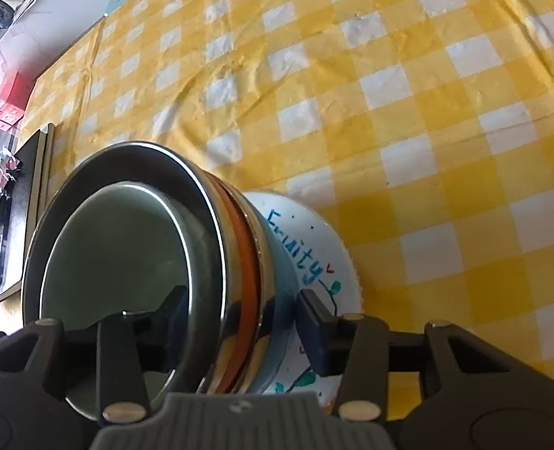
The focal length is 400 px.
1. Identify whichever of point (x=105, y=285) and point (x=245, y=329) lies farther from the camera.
point (x=105, y=285)
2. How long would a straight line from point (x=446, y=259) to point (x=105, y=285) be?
0.158 m
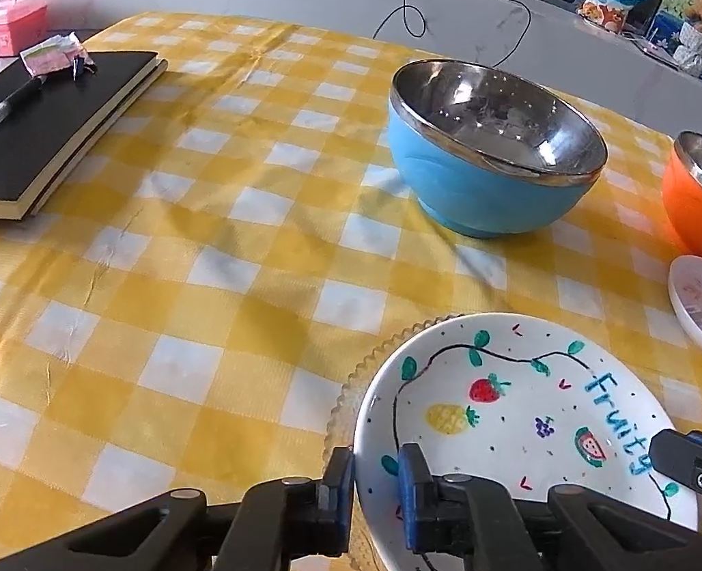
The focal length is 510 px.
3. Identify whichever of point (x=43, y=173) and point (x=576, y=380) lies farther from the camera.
point (x=43, y=173)
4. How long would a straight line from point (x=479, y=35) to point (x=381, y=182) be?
1.238 m
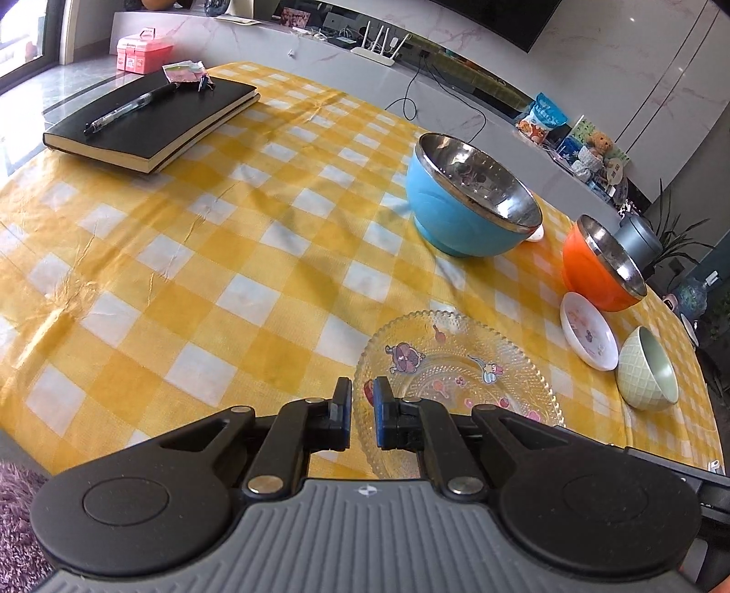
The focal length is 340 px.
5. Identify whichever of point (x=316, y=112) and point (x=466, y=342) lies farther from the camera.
point (x=316, y=112)
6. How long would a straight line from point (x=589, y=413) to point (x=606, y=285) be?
0.140 m
